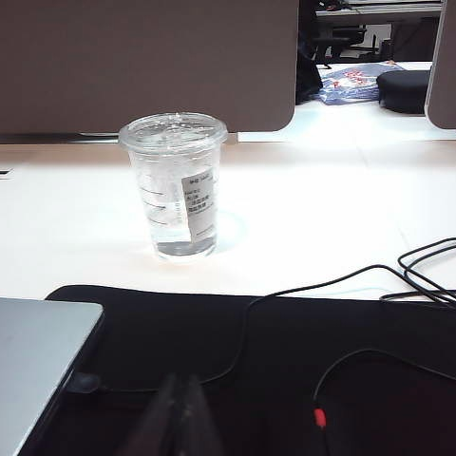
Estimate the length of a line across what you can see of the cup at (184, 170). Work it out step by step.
Physical span ≈ 14.0 cm
Edges: (165, 113), (211, 251)
Span in the image = √((211 − 165)² + (251 − 113)²) = 145 px
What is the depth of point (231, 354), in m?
0.30
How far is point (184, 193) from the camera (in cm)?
37.9
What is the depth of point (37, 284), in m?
0.40
